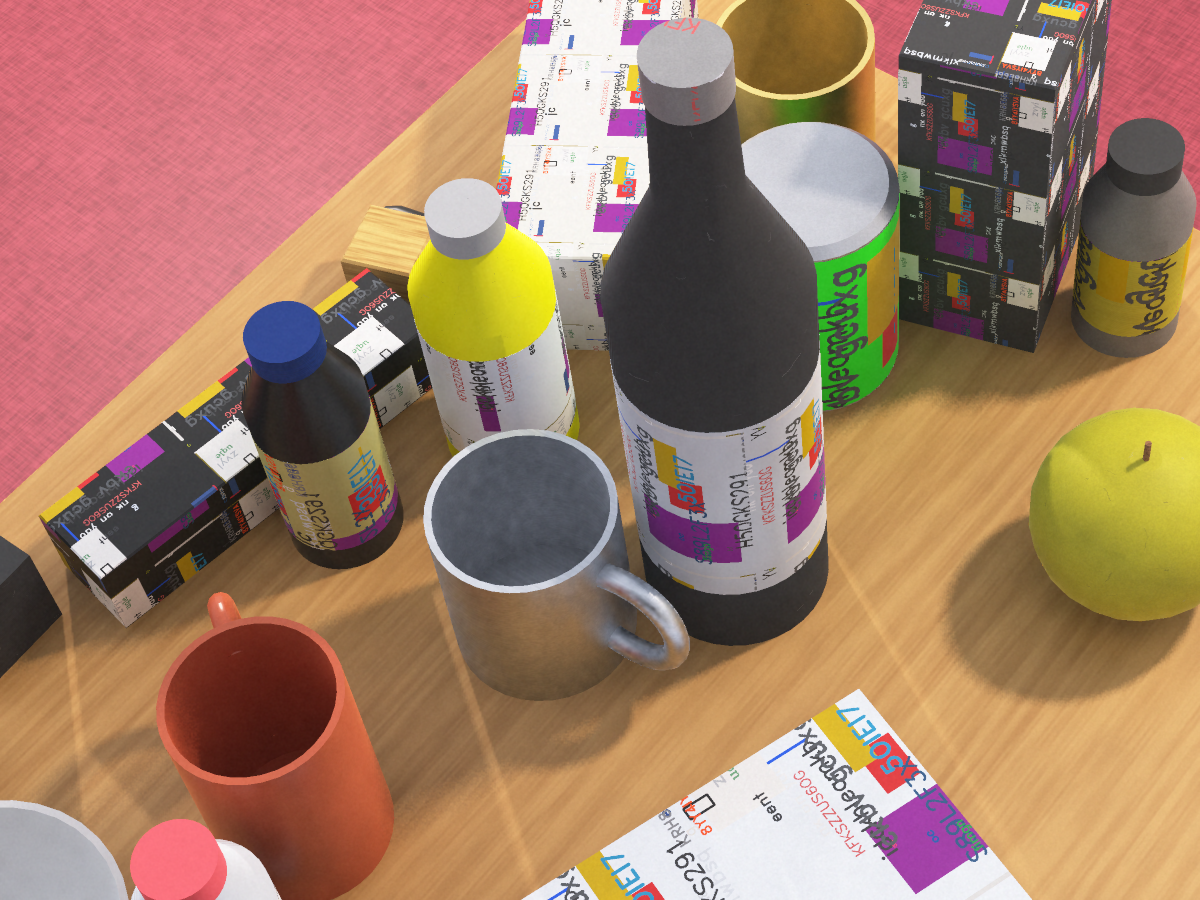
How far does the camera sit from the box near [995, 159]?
Around 0.933 m
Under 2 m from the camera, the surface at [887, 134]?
Yes
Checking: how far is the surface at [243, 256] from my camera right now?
Around 1.985 m
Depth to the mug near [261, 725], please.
Around 0.921 m
